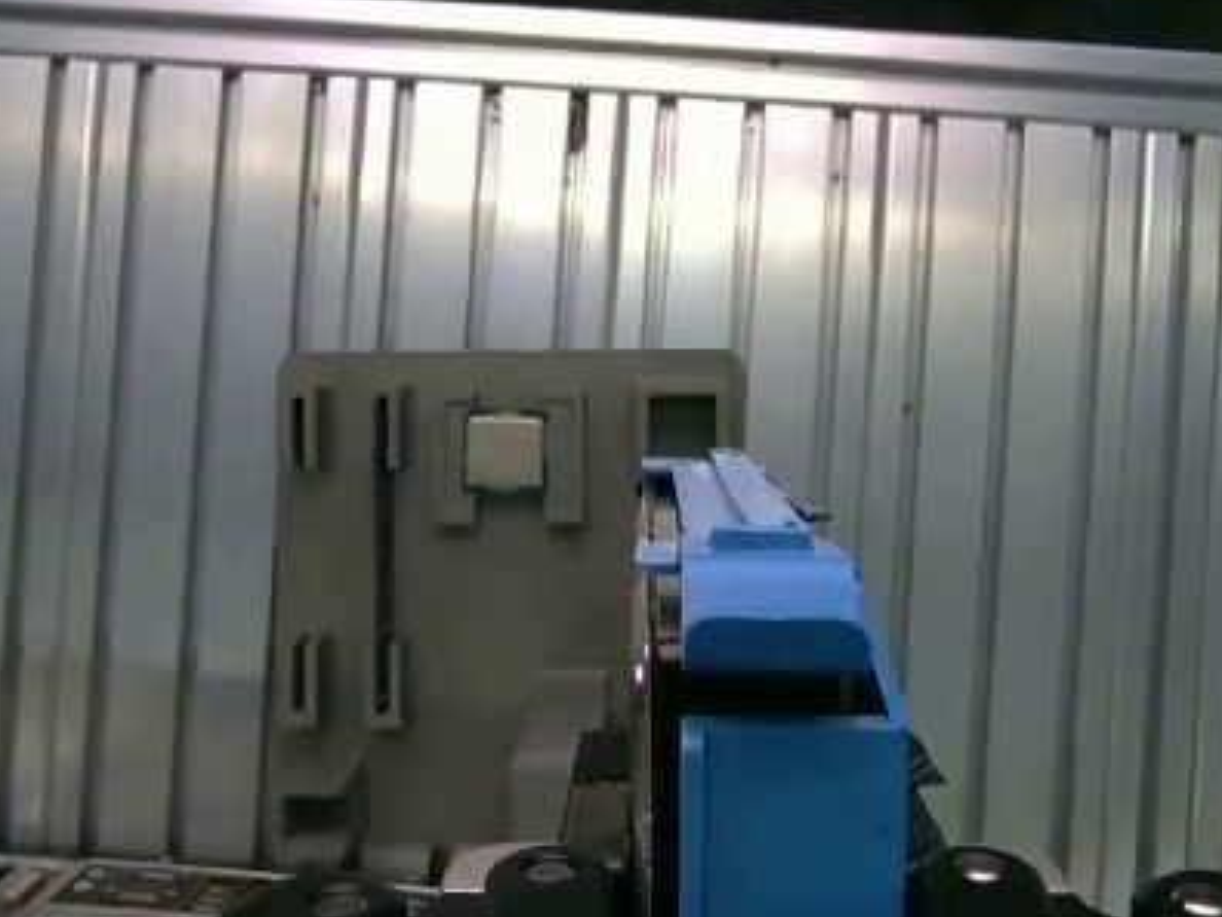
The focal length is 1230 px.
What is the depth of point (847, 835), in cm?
11.3
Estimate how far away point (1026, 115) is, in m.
0.558
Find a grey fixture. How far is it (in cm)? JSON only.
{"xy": [498, 625], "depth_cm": 54.2}
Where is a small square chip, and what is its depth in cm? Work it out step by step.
Position in the image: (504, 449)
Edge pixels: (504, 412), (504, 492)
Apparent size = 492 - 412 = 80 px
Physical size ≈ 3.5 cm
Depth = focal length * physical size / apparent size = 1230 * 3.5 / 80 = 53.8 cm
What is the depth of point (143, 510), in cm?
55.0
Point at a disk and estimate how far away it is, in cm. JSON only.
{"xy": [776, 779], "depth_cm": 11.3}
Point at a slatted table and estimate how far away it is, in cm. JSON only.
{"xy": [1161, 489], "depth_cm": 55.5}
